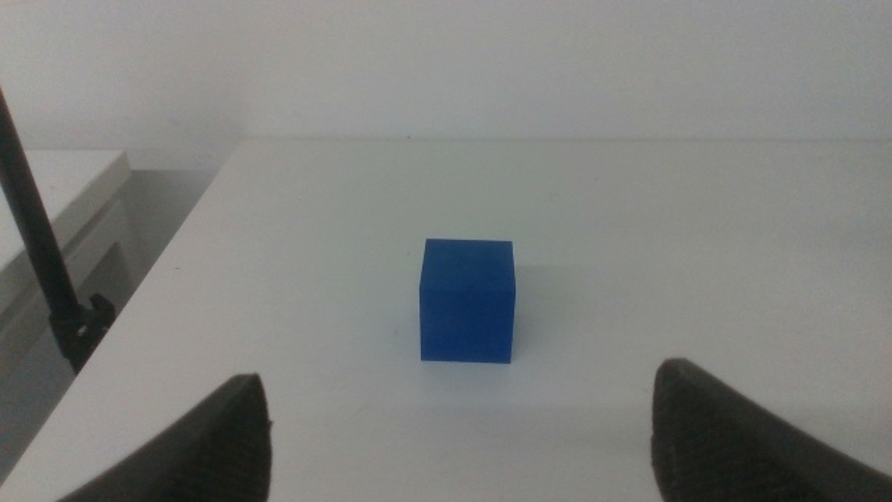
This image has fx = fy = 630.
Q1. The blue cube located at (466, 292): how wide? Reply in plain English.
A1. Edge to edge, the blue cube located at (466, 292) spans 4.9 centimeters.

